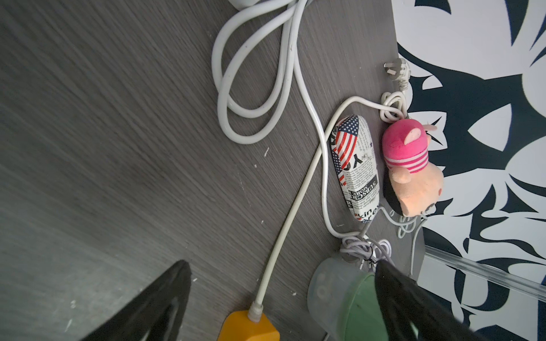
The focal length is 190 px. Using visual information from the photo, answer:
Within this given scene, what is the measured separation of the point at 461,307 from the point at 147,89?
3.574 feet

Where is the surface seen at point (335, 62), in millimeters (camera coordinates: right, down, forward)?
(74, -123, 248)

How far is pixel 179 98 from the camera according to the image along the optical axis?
0.13 metres

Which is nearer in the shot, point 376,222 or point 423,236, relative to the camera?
point 376,222

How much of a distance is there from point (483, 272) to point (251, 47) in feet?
3.55

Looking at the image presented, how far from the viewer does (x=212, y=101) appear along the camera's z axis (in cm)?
14.5

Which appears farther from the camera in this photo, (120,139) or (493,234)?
(493,234)

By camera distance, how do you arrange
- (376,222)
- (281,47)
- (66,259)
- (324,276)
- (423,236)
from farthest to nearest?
(423,236)
(376,222)
(324,276)
(281,47)
(66,259)

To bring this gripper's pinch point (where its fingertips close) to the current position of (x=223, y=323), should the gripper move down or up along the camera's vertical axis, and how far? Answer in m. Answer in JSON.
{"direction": "down", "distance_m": 0.082}

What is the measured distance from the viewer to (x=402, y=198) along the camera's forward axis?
1.139ft

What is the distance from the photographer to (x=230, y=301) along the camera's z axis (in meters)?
0.17

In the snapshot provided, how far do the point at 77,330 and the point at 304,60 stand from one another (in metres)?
0.26

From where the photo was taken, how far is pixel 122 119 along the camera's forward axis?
111mm

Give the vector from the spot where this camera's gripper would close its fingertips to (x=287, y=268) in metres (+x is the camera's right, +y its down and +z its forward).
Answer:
(0.011, 0.064, 0.128)

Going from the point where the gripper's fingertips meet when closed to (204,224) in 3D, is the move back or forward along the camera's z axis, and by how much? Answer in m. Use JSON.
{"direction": "forward", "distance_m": 0.055}

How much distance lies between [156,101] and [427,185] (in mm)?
399

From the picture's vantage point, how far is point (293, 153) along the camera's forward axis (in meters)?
0.21

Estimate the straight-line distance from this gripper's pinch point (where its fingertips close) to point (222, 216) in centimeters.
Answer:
8.1

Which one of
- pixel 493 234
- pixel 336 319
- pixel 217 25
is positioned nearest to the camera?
pixel 217 25

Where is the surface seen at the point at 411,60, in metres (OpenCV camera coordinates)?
(0.285, -0.208, 0.408)

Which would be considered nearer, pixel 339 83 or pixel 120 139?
pixel 120 139

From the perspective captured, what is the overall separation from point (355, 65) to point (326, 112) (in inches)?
3.80

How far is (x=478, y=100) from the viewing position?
1.292 feet

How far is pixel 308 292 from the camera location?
0.829 feet

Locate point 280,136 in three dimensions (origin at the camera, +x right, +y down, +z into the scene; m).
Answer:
(0.002, -0.026, 0.194)

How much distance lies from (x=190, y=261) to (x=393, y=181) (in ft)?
1.18

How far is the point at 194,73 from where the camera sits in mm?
134
